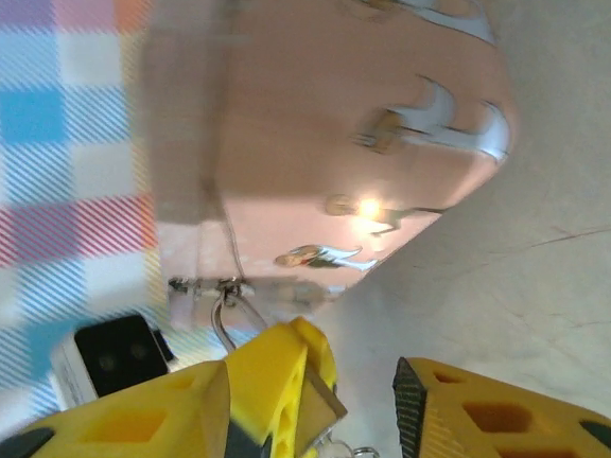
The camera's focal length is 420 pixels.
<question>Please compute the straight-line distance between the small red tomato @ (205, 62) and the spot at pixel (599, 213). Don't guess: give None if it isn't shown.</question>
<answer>None</answer>
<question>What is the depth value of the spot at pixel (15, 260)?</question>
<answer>606 mm.</answer>
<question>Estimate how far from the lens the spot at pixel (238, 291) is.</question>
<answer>186 mm.</answer>
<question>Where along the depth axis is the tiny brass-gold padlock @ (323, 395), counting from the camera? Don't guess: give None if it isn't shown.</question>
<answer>157 mm.</answer>
